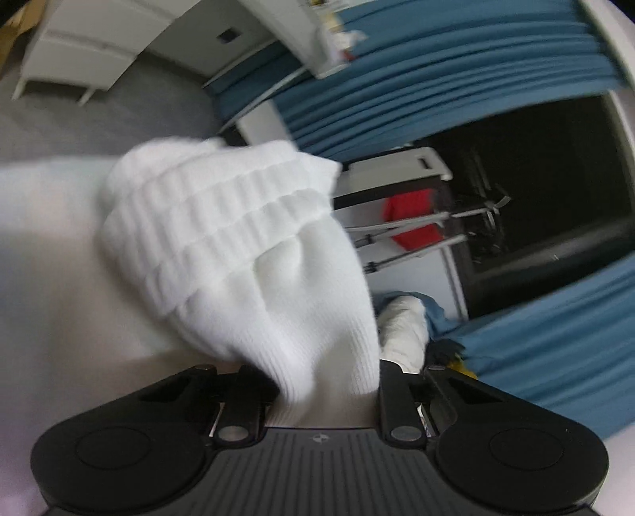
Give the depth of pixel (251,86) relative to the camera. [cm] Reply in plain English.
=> Pixel (251,86) has a depth from the camera of 144.3cm.
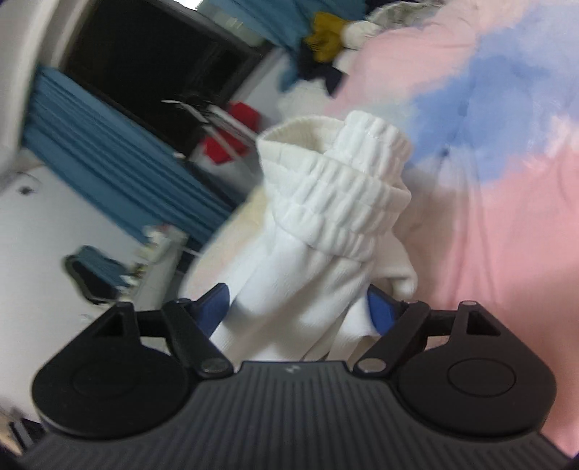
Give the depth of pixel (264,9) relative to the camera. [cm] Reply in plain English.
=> Pixel (264,9) has a depth from the camera of 112.6cm.
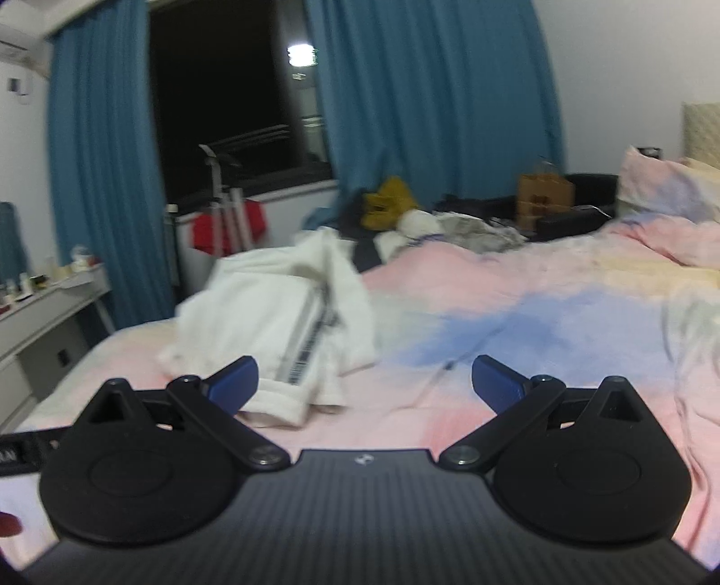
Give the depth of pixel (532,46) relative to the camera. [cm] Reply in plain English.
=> Pixel (532,46) has a depth from the camera of 154.4cm.
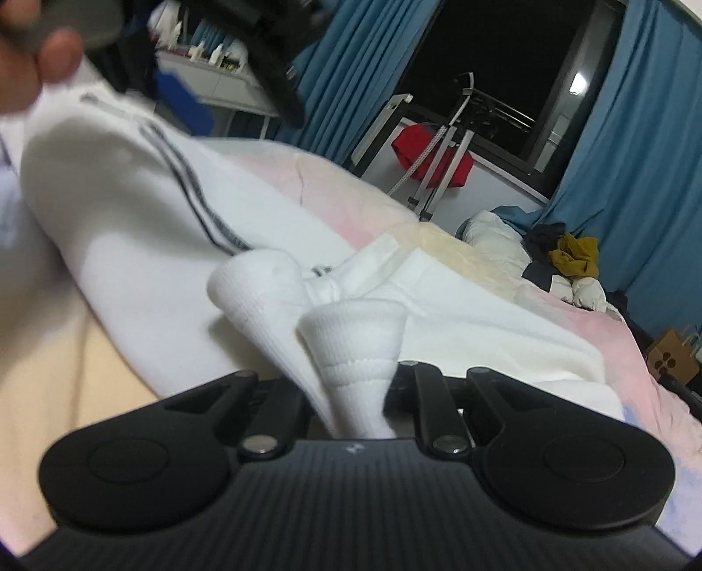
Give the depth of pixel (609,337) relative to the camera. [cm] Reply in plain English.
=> Pixel (609,337) has a depth from the camera of 47.1cm.
